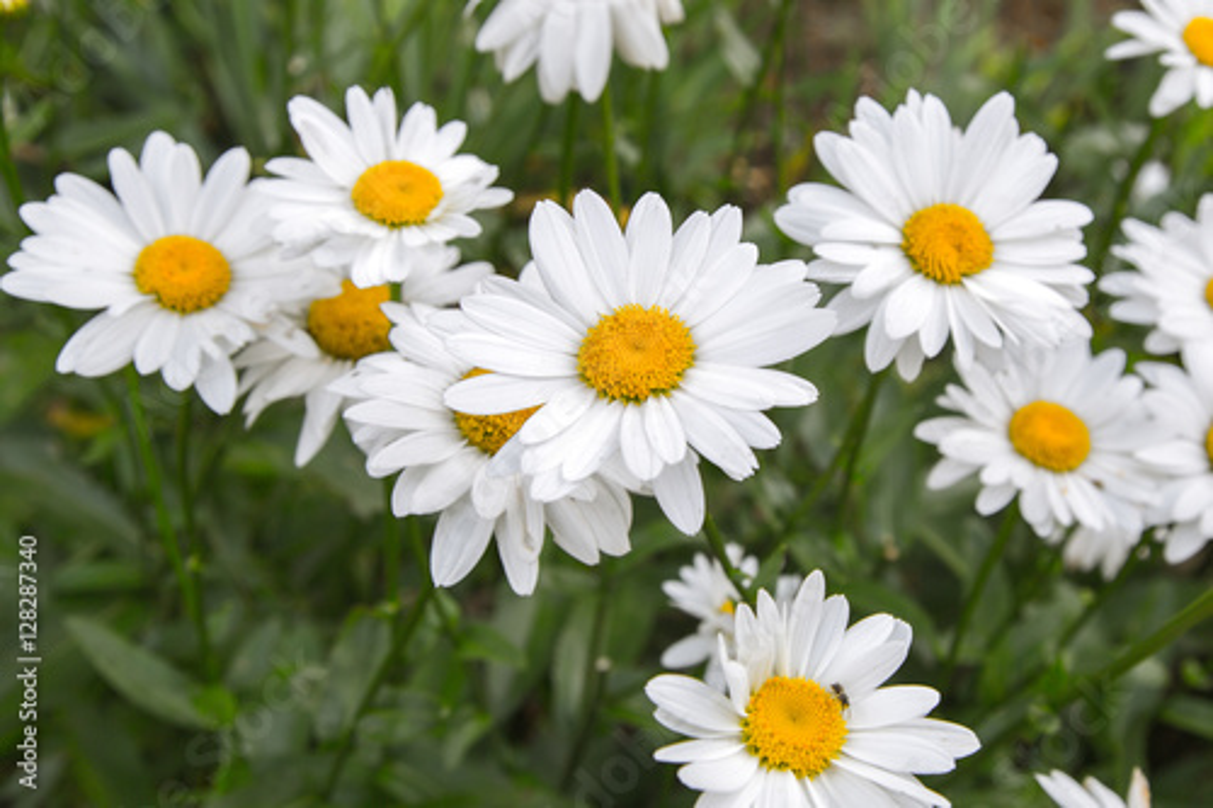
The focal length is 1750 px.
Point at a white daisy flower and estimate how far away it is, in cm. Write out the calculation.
Pixel: (641, 348)
Edges: (452, 348), (816, 343)
Size in pixels = sqrt((816 - 452)**2 + (348 - 343)**2) = 364 px
Physical size ~ 6.7 cm
Depth = focal length * physical size / size in pixels = 1750 * 6.7 / 364 = 32.2 cm
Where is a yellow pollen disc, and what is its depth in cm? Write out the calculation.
Pixel: (636, 353)
Edges: (578, 370), (692, 340)
Size in pixels = sqrt((692 - 578)**2 + (370 - 340)**2) = 118 px
Physical size ~ 2.2 cm
Depth = focal length * physical size / size in pixels = 1750 * 2.2 / 118 = 32.6 cm
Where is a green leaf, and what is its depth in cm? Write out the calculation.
Pixel: (141, 675)
Edges: (66, 619), (217, 726)
Size in pixels = sqrt((217 - 66)**2 + (726 - 619)**2) = 185 px
Physical size ~ 4.6 cm
Depth = focal length * physical size / size in pixels = 1750 * 4.6 / 185 = 43.5 cm
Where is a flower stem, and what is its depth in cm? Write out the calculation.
Pixel: (166, 522)
Edges: (127, 367), (212, 678)
Size in pixels = sqrt((212 - 127)**2 + (678 - 367)**2) = 322 px
Physical size ~ 7.6 cm
Depth = focal length * physical size / size in pixels = 1750 * 7.6 / 322 = 41.3 cm
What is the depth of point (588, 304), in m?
0.331
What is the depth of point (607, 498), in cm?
33.2
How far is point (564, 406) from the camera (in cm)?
31.8
